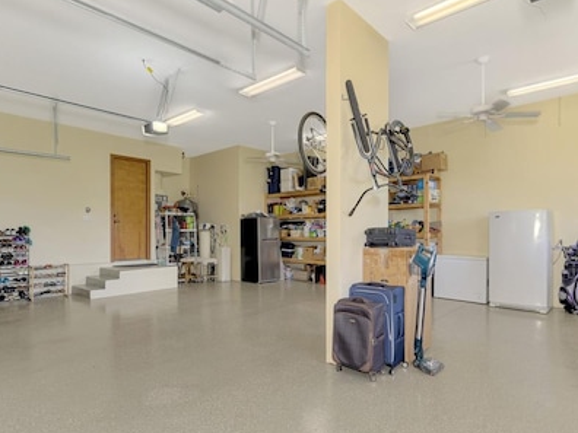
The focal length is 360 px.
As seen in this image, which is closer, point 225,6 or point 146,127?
point 225,6

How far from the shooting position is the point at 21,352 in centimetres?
369

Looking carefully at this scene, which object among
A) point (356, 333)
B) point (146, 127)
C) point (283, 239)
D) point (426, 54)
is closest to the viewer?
point (356, 333)

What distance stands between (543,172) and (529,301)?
2.01m

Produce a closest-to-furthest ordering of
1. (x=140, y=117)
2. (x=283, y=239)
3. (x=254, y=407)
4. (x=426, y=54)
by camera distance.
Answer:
1. (x=254, y=407)
2. (x=426, y=54)
3. (x=140, y=117)
4. (x=283, y=239)

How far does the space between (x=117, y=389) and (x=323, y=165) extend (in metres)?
2.94

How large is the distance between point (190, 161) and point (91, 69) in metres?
5.37

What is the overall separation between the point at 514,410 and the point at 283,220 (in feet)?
24.0

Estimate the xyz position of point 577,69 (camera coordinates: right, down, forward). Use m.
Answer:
(3.60, -1.83, 4.54)

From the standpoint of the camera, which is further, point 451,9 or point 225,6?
point 451,9

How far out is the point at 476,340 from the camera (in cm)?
392

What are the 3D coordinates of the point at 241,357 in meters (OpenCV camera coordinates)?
(-0.45, 1.35, 3.44)

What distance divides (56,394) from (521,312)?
5.66 metres

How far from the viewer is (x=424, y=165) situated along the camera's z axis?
6.71m

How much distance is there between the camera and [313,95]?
220 inches

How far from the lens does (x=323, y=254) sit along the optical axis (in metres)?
8.48

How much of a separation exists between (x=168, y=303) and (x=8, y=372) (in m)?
2.97

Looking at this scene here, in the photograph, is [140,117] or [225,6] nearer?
[225,6]

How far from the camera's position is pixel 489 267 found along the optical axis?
18.6ft

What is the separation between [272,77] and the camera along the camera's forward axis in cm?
468

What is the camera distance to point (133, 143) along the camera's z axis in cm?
805

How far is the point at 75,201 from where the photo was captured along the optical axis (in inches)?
282

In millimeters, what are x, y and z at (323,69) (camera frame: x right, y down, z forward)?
(440, -1864, 4659)
